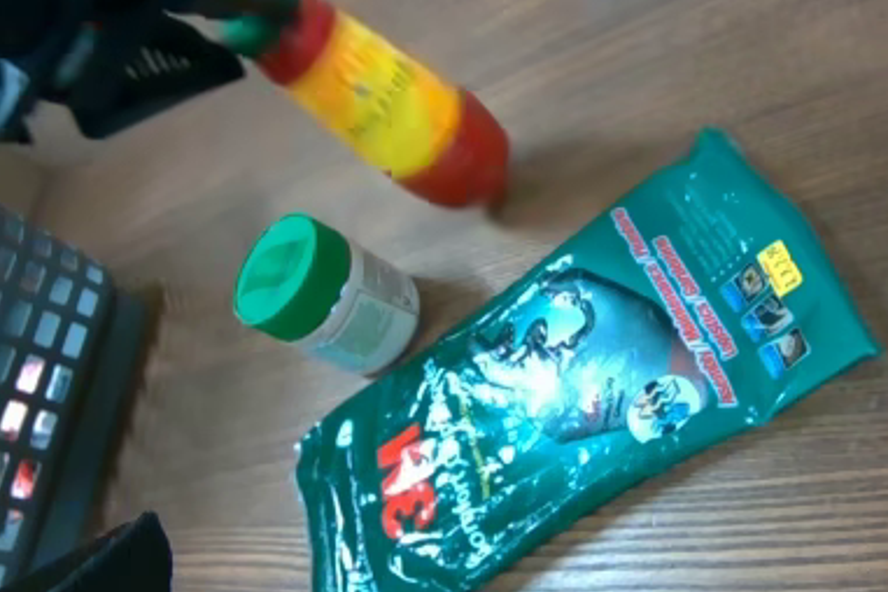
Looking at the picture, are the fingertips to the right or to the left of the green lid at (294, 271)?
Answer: right
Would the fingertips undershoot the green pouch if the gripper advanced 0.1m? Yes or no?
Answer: Yes.
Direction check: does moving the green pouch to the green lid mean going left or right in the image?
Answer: left
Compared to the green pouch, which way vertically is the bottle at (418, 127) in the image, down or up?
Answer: up
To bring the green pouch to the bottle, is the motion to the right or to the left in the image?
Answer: left
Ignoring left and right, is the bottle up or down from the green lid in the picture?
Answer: up
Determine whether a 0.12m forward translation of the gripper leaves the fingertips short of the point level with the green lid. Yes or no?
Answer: Yes.
